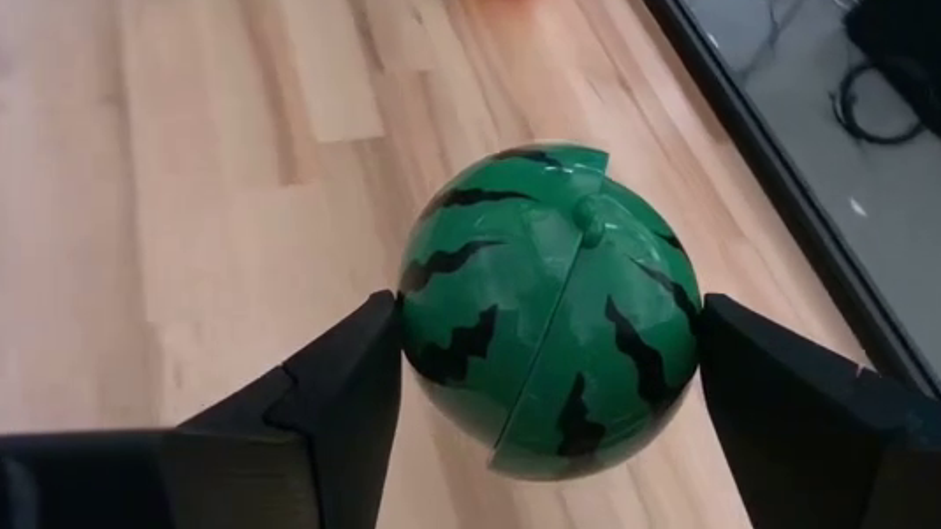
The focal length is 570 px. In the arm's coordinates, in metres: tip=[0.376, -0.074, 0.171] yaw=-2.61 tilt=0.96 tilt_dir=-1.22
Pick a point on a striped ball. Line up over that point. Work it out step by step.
Striped ball: pixel (549, 308)
Where the gripper would land: (564, 318)
Gap right in the picture ≈ -0.010 m
Gap up in the picture ≈ -0.007 m
Picture right, in the arm's axes = (cos(yaw), sin(yaw)) = (cos(-2.61), sin(-2.61)) = (-0.862, -0.507)
Picture up, in the arm's axes = (-sin(yaw), cos(yaw)) = (0.507, -0.862)
Move = gap right * picture right + gap up * picture up = -0.010 * (-0.862, -0.507) + (-0.007) * (0.507, -0.862) = (0.005, 0.011) m
Goal = tip + move = (0.376, -0.074) + (0.005, 0.011) = (0.381, -0.063) m
Distance to move = sqrt(0.005^2 + 0.011^2) = 0.012 m
Lined up to begin with (within 0.02 m)? 0.012 < 0.02, so yes
